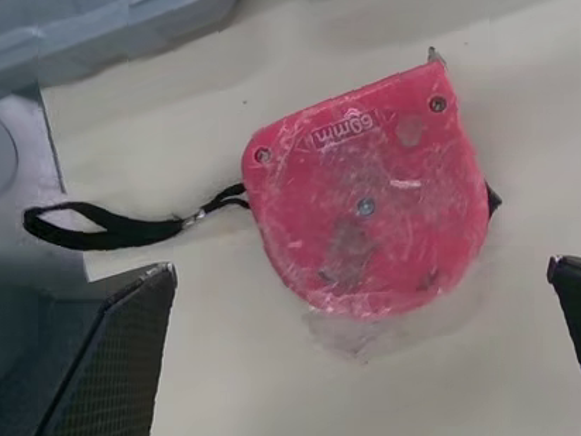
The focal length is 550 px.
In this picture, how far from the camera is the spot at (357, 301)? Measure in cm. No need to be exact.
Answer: 14 centimeters
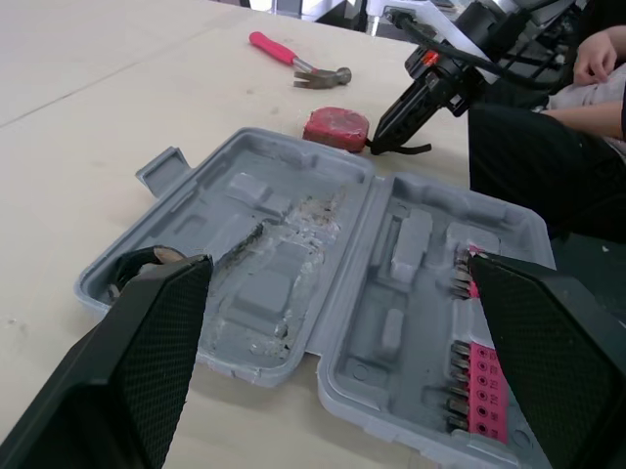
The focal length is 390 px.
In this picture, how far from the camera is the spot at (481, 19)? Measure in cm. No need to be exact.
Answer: 28 centimeters
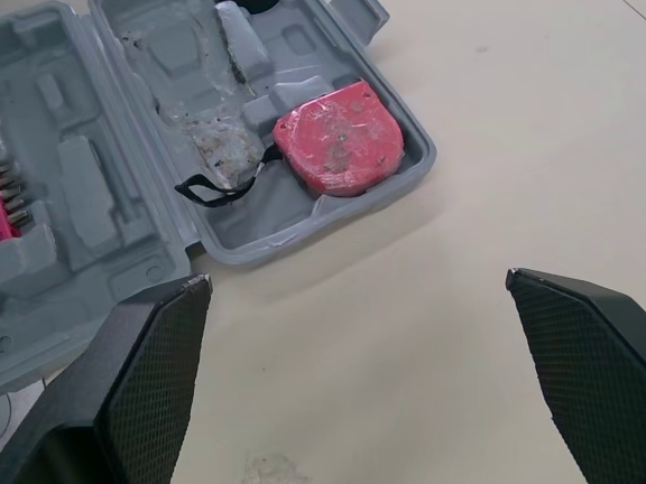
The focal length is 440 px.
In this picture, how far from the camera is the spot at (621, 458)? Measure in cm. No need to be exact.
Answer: 7 centimeters
